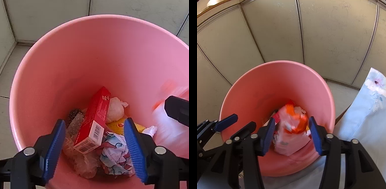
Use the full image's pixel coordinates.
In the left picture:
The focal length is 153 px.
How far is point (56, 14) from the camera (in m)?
0.571
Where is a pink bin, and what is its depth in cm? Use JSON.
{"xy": [37, 54], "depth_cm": 14.5}
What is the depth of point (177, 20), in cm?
51.9
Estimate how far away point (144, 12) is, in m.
0.521
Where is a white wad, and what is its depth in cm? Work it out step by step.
Pixel: (115, 110)
Endpoints: (111, 122), (120, 99)
Apparent size = sqrt((120 - 111)^2 + (122 - 99)^2) = 25 px
Real size ≈ 5.0 cm
Depth = focal length * real size / apparent size = 153 * 5.0 / 25 = 30.6 cm
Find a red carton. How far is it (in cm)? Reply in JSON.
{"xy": [97, 111], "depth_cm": 24.4}
